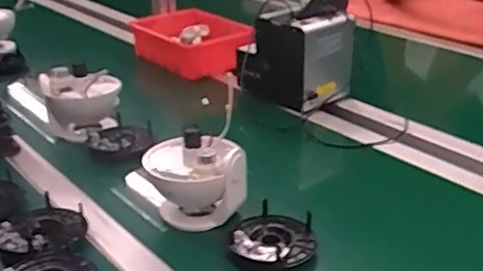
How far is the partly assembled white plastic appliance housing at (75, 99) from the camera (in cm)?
88.0
